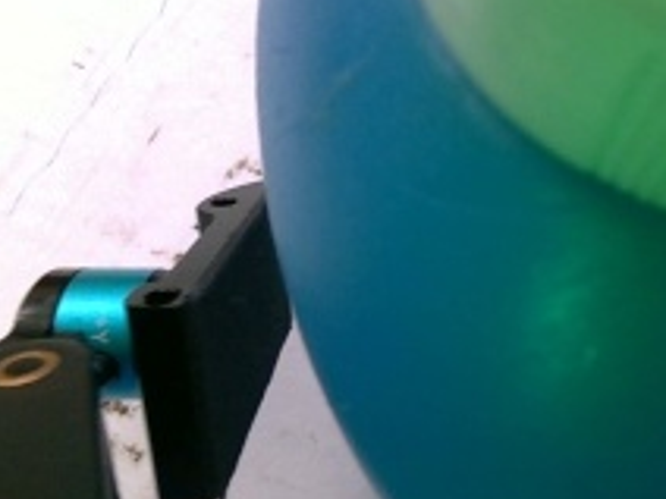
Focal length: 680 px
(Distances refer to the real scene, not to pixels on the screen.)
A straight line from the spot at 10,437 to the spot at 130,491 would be 13.4 cm long.
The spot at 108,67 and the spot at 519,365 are 21.8 cm apart.
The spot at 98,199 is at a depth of 22.6 cm.
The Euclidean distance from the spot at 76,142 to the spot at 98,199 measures 2.3 cm.
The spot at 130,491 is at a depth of 19.6 cm.
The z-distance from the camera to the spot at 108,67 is 24.2 cm.
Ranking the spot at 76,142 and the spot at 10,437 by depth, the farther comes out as the spot at 76,142.
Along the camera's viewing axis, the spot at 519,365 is 5.8 cm out.
